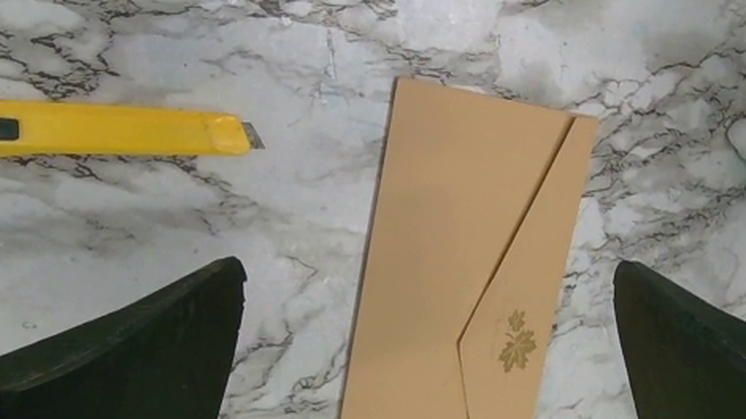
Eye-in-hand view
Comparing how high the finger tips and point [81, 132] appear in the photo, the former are lower.
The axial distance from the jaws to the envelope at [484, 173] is 0.102 m.
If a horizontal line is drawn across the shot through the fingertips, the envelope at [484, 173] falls above it.
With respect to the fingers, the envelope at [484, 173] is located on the right.
